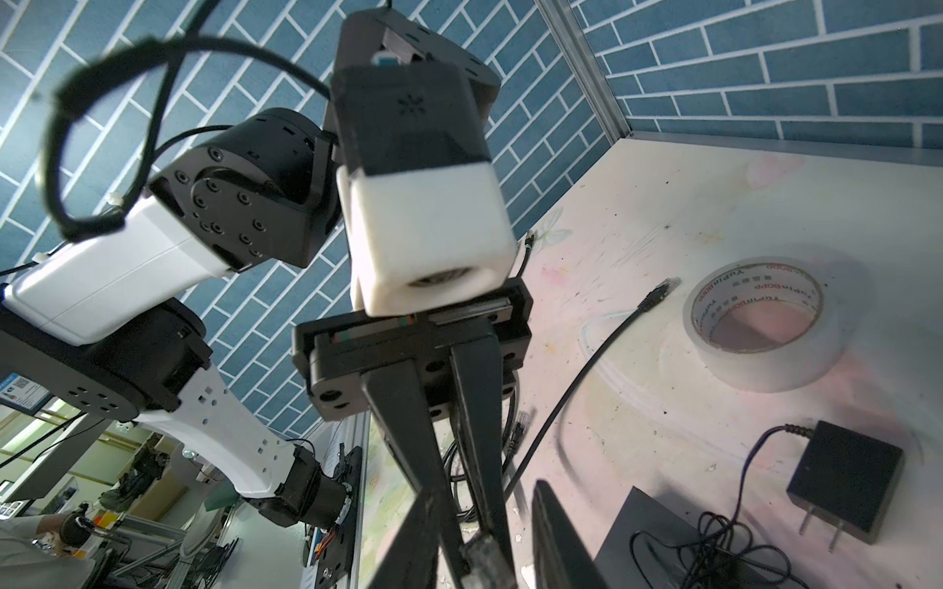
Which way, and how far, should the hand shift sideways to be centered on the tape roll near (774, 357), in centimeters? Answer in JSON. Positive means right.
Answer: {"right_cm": 20.7}
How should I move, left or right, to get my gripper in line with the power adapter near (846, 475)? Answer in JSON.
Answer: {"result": "right"}
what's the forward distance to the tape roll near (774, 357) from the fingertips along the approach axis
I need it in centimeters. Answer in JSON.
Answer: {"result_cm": 12.8}
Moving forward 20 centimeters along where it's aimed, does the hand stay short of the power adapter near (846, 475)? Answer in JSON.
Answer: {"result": false}
